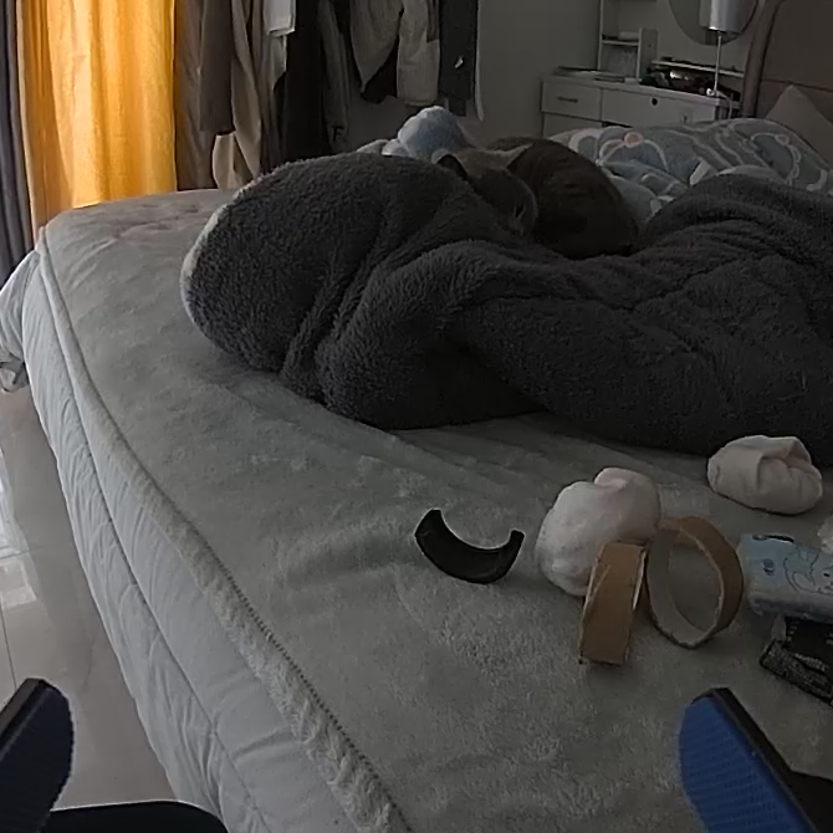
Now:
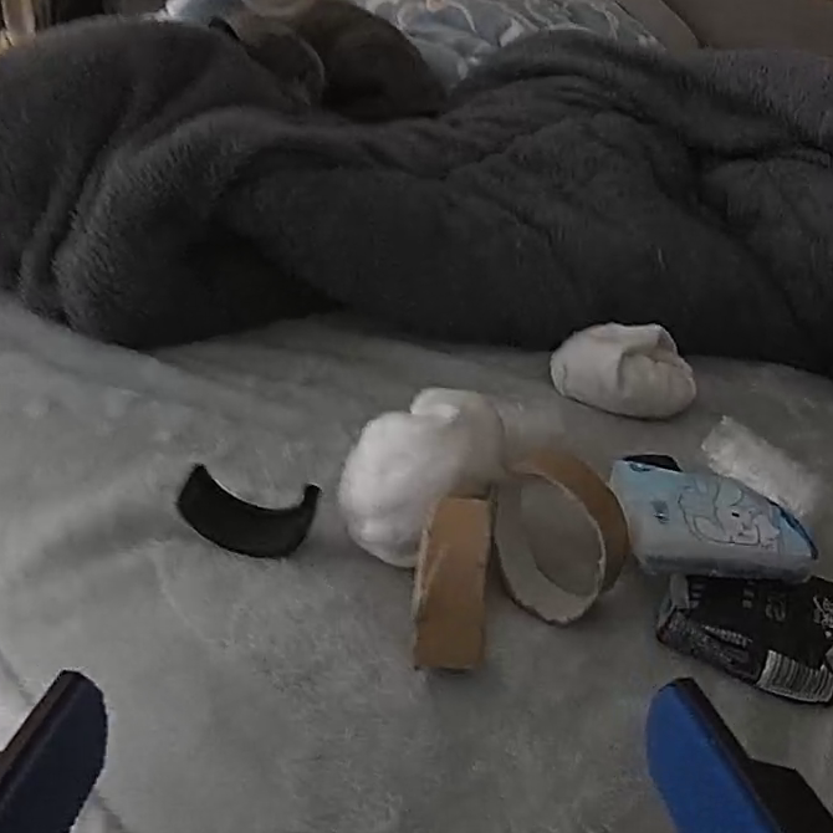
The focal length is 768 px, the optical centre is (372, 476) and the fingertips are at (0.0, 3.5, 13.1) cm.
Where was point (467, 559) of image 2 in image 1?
[622, 580]
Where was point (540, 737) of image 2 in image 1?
[663, 716]
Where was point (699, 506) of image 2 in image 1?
[799, 566]
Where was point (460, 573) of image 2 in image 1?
[616, 588]
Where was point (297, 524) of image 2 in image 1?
[503, 560]
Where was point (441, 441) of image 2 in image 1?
[613, 503]
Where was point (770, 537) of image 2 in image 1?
out of view
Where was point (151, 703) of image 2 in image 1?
[385, 666]
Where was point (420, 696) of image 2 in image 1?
[581, 680]
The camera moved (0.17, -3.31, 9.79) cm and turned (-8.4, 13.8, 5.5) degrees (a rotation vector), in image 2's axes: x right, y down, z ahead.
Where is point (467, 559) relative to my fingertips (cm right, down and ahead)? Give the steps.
Same point in image 1: (622, 580)
Lens distortion: small
With the camera's turn undone = (622, 580) rotated by (8.4, -13.8, -5.5) degrees = (431, 450)
Parallax in y = 450 - 559 = -109 px
Pixels from centre = 450 - 476 = -26 px
Depth = (focal length × move down - pixels from centre × move ahead) / parallax = (768 × (-3.31) - (-26) × 9.79) / (-109) = (-2542.08 - (-254.54)) / (-109) = -2287.54 / (-109) = 21.0 cm
Right of the camera = (x - centre x) × depth / focal length = (467 - 372) × 21.0 / 768 = 2.6 cm
Down from the camera = (y - centre y) × depth / focal length = (559 - 476) × 21.0 / 768 = 2.3 cm
From the fingertips = (right, down, depth) - fingertips = (2.6, 2.3, 21.0) - (0.0, 3.5, 13.1) = (2.6, -1.2, 7.9) cm
Between the fingers? no
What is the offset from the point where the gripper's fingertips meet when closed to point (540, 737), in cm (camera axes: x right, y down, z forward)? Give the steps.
Same point in image 1: (663, 716)
Lens distortion: significant, but it mostly cancels in the depth
With the camera's turn undone = (663, 716) rotated by (8.4, -13.8, -5.5) degrees = (474, 569)
Parallax in y = 569 - 737 = -168 px
Pixels from centre = 569 - 476 = 93 px
Depth = (focal length × move down - pixels from centre × move ahead) / parallax = (768 × (-3.31) - 93 × 9.79) / (-168) = (-2542.08 - 910.47) / (-168) = -3452.55 / (-168) = 20.6 cm
Right of the camera ≈ 4.8 cm
Down from the camera ≈ 7.4 cm
From the fingertips = (right, down, depth) - fingertips = (4.8, 7.4, 20.6) - (0.0, 3.5, 13.1) = (4.8, 3.9, 7.5) cm
Between the fingers? no
